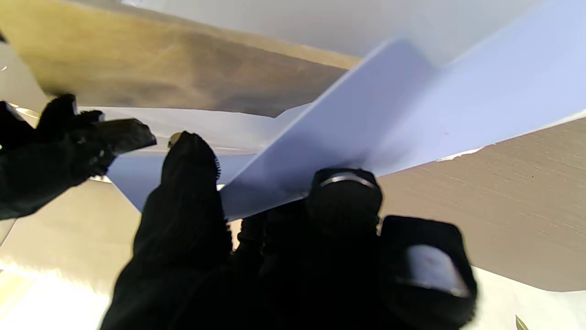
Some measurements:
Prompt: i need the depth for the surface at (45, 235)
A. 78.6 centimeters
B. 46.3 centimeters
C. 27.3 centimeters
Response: B

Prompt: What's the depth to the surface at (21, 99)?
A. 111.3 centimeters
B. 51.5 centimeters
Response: B

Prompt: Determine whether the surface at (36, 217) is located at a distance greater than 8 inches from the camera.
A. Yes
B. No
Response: A

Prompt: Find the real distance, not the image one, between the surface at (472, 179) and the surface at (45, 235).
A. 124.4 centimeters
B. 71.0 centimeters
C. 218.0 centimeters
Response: B

